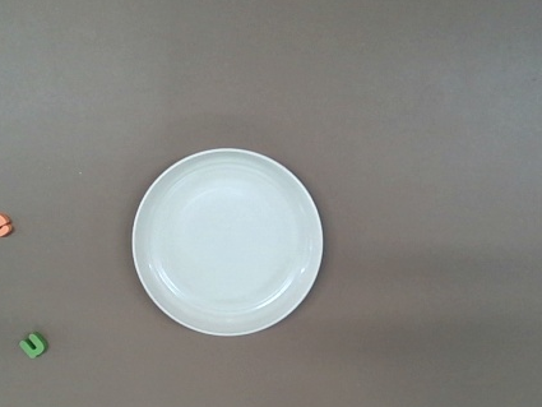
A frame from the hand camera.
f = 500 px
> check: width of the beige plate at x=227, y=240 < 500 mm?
Yes
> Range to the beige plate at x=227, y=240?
Approximately 0.534 m
